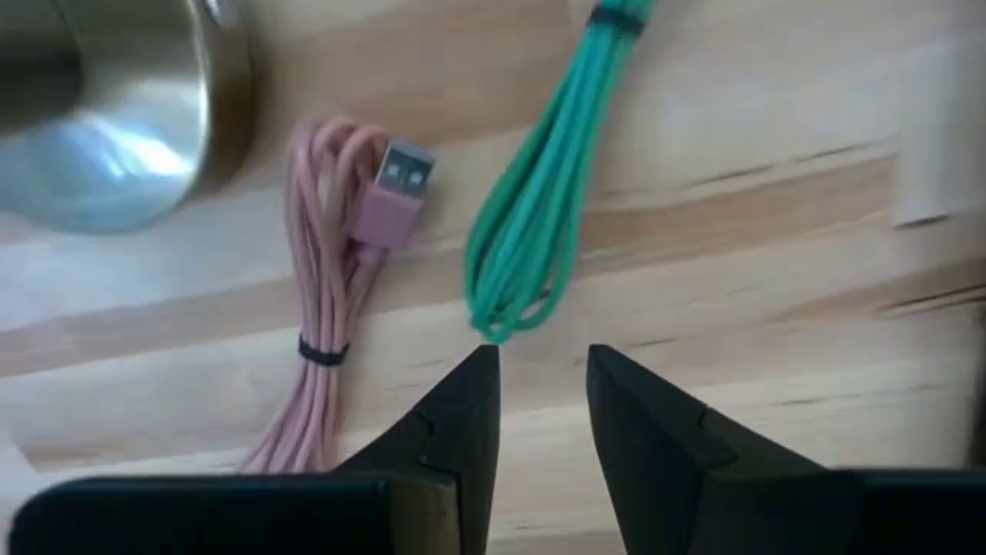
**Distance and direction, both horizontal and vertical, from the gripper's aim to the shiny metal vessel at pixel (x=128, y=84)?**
9.6 centimetres to the left, 5.8 centimetres up

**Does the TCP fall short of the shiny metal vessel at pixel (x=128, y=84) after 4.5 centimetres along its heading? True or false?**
false

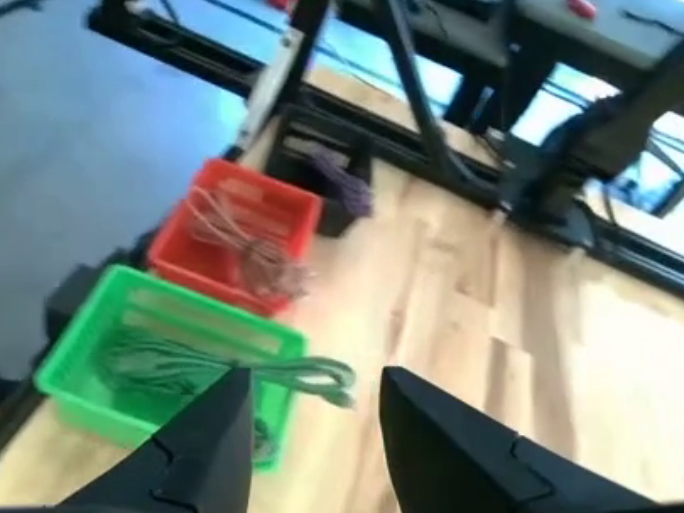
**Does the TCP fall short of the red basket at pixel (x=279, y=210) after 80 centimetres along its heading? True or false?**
false

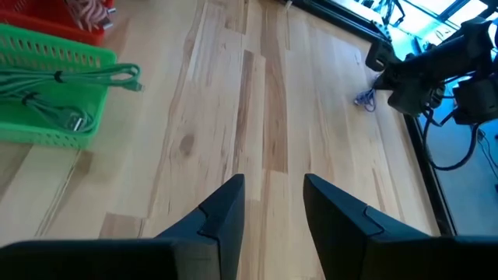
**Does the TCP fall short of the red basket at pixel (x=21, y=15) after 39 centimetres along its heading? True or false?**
false

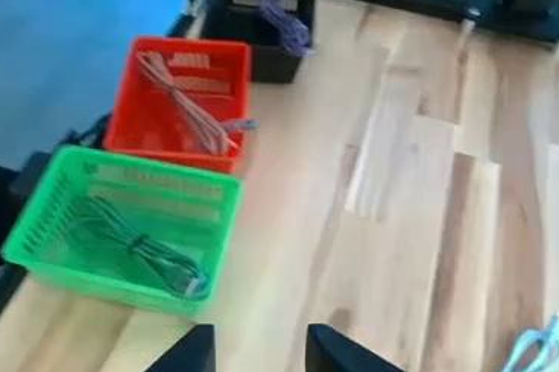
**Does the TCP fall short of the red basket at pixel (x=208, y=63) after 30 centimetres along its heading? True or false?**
true

